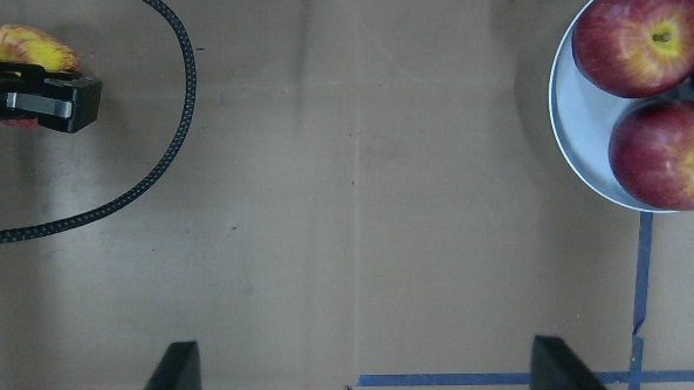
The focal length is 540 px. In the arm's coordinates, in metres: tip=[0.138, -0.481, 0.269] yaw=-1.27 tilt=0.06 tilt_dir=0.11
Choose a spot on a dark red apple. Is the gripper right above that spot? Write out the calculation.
Dark red apple: pixel (632, 38)
Going straight down, the gripper lands at: (336, 214)
Error right in the picture ≈ 0.192 m
Error up in the picture ≈ 0.122 m
Picture right, in the arm's axes = (cos(yaw), sin(yaw)) = (cos(-1.27), sin(-1.27)) = (0.296, -0.955)
Picture up, in the arm's axes = (-sin(yaw), cos(yaw)) = (0.955, 0.296)
Move = error right · picture right + error up · picture up = 0.192 · (0.296, -0.955) + 0.122 · (0.955, 0.296) = (0.173, -0.147) m
New position = tip + move = (0.138, -0.481) + (0.173, -0.147) = (0.311, -0.628) m
Distance to move = √(0.173² + (-0.147)²) = 0.227 m
Lined up (within 0.02 m)? 0.227 ≥ 0.02, so no
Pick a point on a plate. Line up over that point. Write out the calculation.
Plate: pixel (585, 114)
Going straight down, the gripper lands at: (336, 214)
Error right in the picture ≈ 0.192 m
Error up in the picture ≈ 0.075 m
Picture right, in the arm's axes = (cos(yaw), sin(yaw)) = (cos(-1.27), sin(-1.27)) = (0.296, -0.955)
Picture up, in the arm's axes = (-sin(yaw), cos(yaw)) = (0.955, 0.296)
Move = error right · picture right + error up · picture up = 0.192 · (0.296, -0.955) + 0.075 · (0.955, 0.296) = (0.128, -0.161) m
New position = tip + move = (0.138, -0.481) + (0.128, -0.161) = (0.266, -0.642) m
Distance to move = √(0.128² + (-0.161)²) = 0.206 m
Lined up before moving (within 0.02 m)? 0.206 ≥ 0.02, so no
